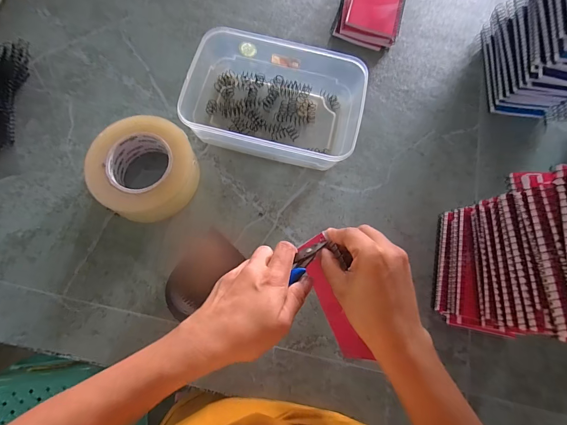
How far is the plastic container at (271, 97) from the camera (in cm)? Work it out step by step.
Edges: (184, 80), (361, 120)
True size: about 26.1 cm
Size in pixels = sqrt((361 - 184)^2 + (120 - 80)^2) = 181 px
Focal length: about 320 px
Distance from the camera = focal length * true size / size in pixels = 320 * 26.1 / 181 = 46.1 cm
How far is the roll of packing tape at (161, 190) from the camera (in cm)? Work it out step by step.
Edges: (83, 170), (200, 170)
True size: about 15.4 cm
Size in pixels = 200 - 83 = 117 px
Distance from the camera = focal length * true size / size in pixels = 320 * 15.4 / 117 = 42.1 cm
